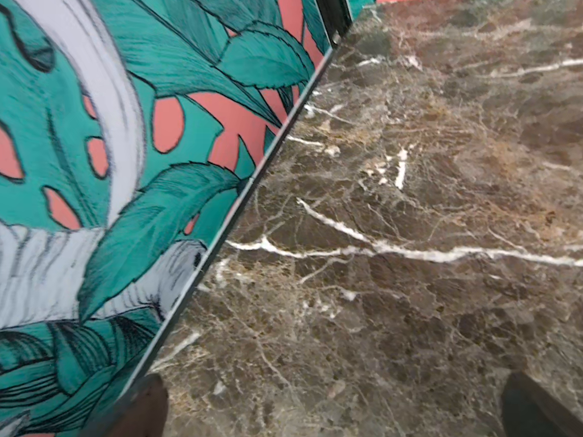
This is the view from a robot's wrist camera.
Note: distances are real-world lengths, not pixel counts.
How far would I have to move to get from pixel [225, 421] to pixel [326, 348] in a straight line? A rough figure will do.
77 millimeters.
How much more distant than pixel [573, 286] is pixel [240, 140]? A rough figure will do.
209 millimeters.
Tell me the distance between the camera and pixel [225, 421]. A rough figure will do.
234 millimeters.
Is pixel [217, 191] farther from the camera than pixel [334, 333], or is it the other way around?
Pixel [217, 191].
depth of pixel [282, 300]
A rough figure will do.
261 millimeters.
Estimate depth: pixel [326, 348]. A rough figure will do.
229 millimeters.
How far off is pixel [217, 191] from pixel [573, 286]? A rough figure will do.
317 millimeters.
